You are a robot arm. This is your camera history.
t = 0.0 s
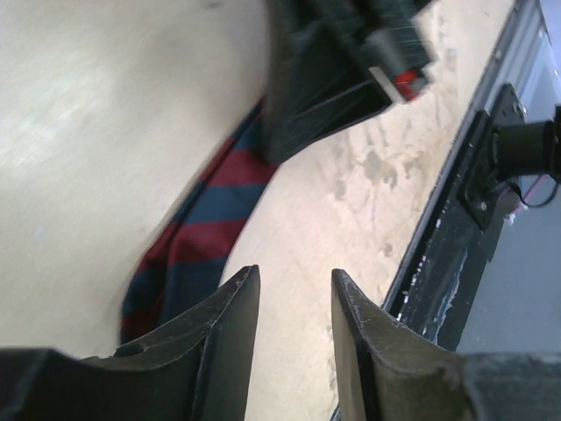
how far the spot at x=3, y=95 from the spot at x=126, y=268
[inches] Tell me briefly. ~3.6 in
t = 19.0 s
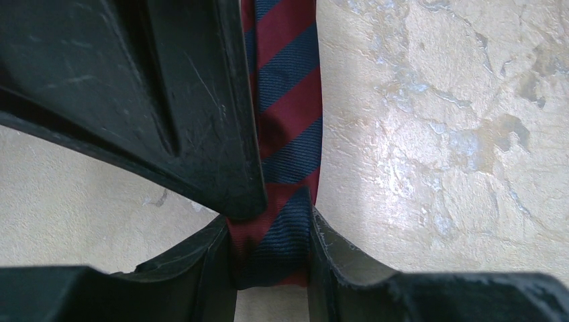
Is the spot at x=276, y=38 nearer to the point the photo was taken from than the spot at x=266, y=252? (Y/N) N.
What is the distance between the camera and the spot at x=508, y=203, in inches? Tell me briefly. 6.2 in or so.
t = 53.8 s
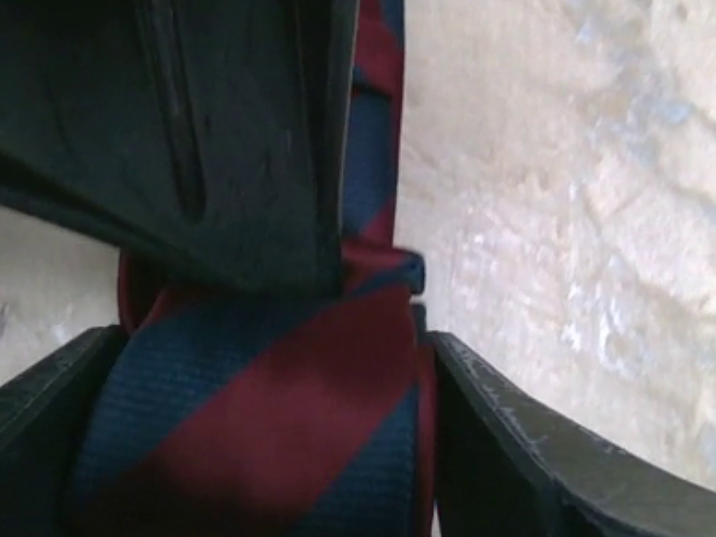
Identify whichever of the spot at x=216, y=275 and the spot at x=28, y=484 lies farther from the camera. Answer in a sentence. It's the spot at x=216, y=275.
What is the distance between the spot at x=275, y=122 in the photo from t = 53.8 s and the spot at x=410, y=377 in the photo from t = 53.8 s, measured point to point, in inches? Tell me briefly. About 1.7 in, straight-line.
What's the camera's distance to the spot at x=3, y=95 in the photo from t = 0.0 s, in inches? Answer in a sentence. The spot at x=3, y=95 in the photo from t = 0.0 s sits about 6.6 in away.
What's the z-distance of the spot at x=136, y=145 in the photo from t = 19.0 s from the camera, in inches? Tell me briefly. 3.0 in.
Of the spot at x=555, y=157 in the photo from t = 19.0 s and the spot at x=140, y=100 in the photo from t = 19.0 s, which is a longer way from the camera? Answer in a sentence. The spot at x=555, y=157 in the photo from t = 19.0 s, it's more distant.
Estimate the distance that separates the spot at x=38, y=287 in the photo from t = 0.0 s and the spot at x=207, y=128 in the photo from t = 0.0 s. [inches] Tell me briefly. Straight line: 4.5 in.
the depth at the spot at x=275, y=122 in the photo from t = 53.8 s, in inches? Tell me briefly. Roughly 4.0 in from the viewpoint.
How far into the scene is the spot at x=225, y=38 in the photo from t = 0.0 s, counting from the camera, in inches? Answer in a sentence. It's about 9.1 in away.
